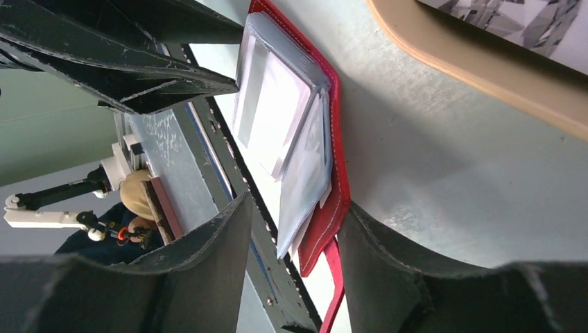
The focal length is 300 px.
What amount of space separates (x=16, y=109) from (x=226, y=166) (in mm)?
1451

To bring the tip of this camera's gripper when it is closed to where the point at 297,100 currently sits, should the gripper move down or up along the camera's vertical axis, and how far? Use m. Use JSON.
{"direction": "up", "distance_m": 0.054}

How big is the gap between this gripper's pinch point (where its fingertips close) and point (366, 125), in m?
0.054

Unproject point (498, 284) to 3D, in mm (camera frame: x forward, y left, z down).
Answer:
(37, -25, 15)

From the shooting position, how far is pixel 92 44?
15.8cm

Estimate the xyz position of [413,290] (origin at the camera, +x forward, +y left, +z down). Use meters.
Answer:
(0.053, -0.021, 0.022)

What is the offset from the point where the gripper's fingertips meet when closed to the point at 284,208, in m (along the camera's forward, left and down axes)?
(0.043, 0.006, 0.010)

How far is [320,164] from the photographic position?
150 mm

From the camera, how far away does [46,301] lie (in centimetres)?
3.1

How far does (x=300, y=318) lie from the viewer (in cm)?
30.8

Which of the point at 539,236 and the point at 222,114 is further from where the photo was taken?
the point at 222,114

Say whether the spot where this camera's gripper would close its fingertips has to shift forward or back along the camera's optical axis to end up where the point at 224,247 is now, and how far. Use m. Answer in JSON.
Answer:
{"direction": "back", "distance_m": 0.059}

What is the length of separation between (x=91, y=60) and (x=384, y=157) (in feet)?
0.531

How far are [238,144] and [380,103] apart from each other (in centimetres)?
17.9

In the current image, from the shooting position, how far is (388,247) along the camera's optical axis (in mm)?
83

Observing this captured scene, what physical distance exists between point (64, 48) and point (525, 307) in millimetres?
199

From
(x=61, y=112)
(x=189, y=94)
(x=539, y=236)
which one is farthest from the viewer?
(x=61, y=112)

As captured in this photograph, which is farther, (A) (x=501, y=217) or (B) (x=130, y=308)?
(A) (x=501, y=217)

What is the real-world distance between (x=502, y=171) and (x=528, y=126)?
0.019 m

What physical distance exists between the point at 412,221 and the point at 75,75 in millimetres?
204

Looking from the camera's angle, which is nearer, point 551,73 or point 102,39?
point 551,73

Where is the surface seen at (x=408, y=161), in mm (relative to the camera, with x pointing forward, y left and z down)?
(143, -53, -3)

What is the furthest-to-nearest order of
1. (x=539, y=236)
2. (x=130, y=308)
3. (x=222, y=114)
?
1. (x=222, y=114)
2. (x=539, y=236)
3. (x=130, y=308)

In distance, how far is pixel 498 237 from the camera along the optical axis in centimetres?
12.0

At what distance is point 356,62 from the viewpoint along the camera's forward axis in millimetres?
148

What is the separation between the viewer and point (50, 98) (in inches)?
50.38

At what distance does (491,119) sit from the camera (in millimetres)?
108
